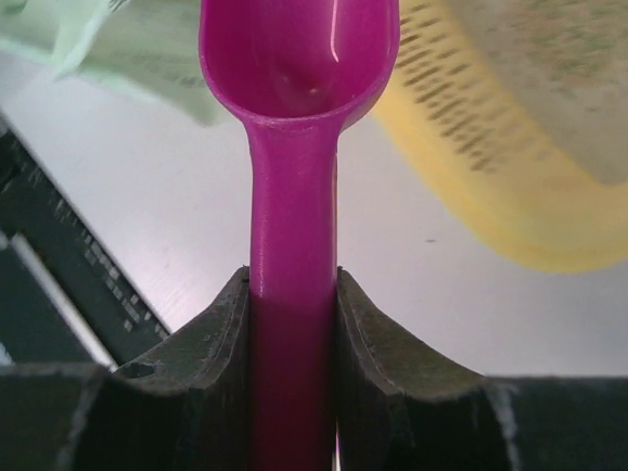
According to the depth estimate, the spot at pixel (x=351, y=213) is 0.37m from the camera.
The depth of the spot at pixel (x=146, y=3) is 0.26m.
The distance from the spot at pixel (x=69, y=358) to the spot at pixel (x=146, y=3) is 0.29m.
